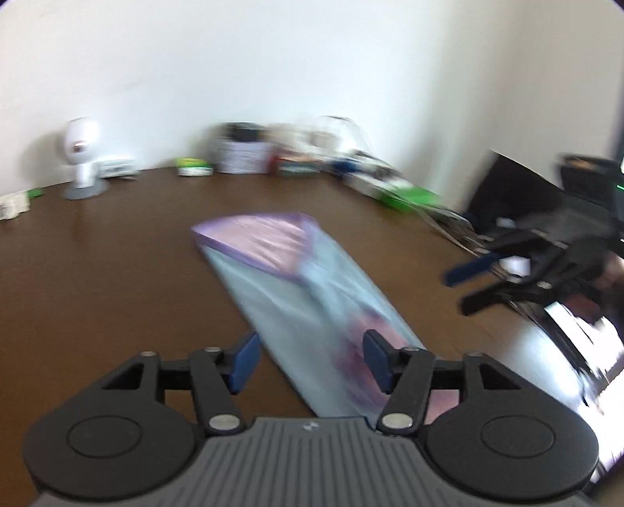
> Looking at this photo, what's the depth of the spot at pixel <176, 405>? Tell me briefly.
0.180 meters from the camera.
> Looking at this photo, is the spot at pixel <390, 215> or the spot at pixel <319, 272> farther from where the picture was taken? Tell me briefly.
I think the spot at pixel <390, 215>.
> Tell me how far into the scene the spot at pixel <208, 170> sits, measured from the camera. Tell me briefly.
I'd estimate 0.537 meters.
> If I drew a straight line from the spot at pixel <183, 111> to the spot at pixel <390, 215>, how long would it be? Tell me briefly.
About 0.465 meters.
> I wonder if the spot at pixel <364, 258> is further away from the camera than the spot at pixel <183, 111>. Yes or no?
no
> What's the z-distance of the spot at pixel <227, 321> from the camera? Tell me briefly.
Approximately 0.261 meters.
